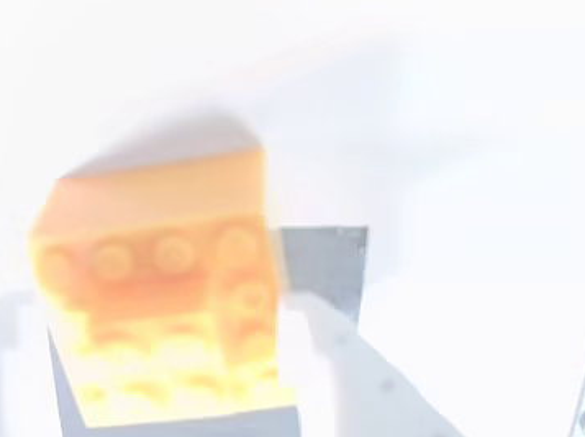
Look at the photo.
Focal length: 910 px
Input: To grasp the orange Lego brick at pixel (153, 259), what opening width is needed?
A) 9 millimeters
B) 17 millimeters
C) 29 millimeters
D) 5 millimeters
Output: C)
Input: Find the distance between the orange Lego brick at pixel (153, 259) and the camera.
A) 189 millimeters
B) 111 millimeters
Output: B)
